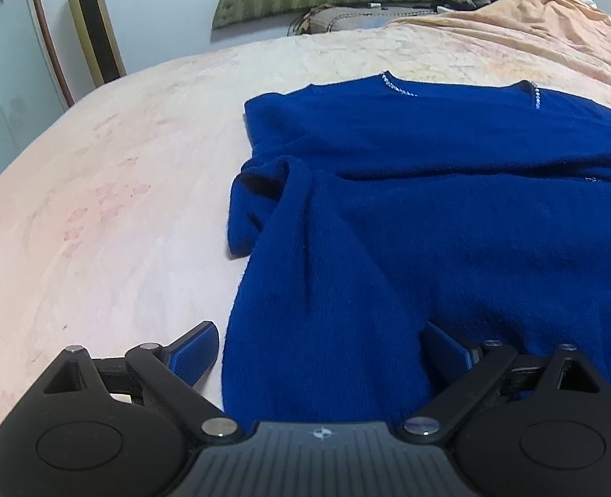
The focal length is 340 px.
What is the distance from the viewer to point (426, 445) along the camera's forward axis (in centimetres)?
5.5

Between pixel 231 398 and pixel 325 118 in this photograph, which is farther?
pixel 325 118

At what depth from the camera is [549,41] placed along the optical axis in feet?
1.398

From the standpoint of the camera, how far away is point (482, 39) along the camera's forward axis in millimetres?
498

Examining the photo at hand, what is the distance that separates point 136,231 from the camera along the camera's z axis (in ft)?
0.746

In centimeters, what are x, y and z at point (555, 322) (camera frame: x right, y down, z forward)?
(10.8, 3.3, 11.9)

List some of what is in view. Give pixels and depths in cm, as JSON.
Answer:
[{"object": "pink bed cover", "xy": [96, 194], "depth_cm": 27.6}, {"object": "blue sweater", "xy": [464, 222], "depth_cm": 16.0}]

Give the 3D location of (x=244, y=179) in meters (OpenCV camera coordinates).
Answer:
(-0.038, -0.042, 0.207)

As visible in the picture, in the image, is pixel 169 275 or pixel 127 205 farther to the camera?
pixel 127 205

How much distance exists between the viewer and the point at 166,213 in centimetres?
23.6

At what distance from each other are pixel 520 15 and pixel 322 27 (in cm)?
67.6

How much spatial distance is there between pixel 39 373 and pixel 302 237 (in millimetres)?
176

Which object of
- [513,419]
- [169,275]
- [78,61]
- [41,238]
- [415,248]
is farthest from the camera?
[78,61]

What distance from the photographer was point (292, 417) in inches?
4.66

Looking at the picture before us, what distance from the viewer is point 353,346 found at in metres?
0.130

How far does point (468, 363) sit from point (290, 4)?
1486mm

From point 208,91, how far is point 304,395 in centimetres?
42.3

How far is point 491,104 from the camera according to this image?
11.11 inches
